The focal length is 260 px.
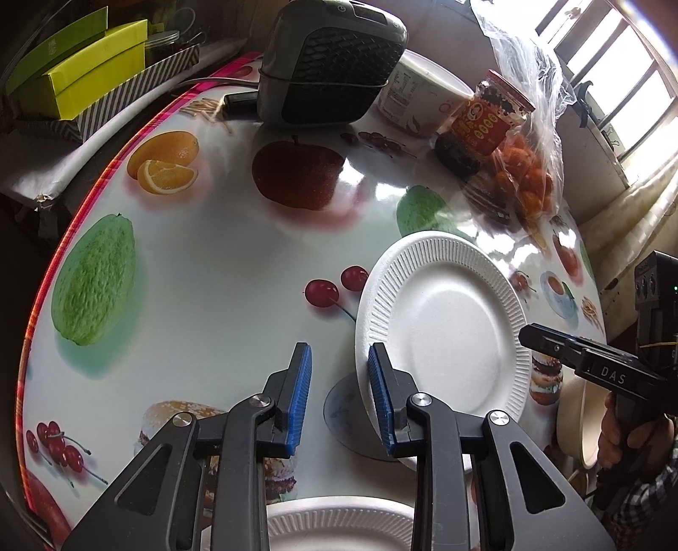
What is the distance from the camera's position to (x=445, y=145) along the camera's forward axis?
0.25 m

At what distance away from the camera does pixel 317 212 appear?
0.18m

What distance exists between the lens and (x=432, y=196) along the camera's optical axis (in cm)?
23.1

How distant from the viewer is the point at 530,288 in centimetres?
23.6

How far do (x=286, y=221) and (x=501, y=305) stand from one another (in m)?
0.18

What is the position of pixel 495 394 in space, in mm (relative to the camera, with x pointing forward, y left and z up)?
(163, -123, -85)

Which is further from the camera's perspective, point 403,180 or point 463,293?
point 403,180

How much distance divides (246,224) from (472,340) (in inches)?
7.08

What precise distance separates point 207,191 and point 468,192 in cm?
26.7

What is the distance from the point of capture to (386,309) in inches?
5.75

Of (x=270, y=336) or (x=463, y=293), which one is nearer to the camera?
(x=270, y=336)

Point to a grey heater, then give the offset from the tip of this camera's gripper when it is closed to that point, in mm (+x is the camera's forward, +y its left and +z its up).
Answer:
(331, 64), offset (12, 4, 198)

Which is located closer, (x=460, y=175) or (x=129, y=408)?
(x=129, y=408)

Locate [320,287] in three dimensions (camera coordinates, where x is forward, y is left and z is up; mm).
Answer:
(160, 10, -1)

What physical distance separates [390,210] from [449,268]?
0.07m

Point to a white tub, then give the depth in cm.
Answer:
(420, 98), 22.5 cm

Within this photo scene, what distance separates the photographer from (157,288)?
0.13 m

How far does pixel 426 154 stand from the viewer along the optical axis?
263 millimetres

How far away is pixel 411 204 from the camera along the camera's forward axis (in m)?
0.22

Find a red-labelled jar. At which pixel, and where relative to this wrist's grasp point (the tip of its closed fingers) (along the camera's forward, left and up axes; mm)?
(483, 123), offset (73, -154, 204)
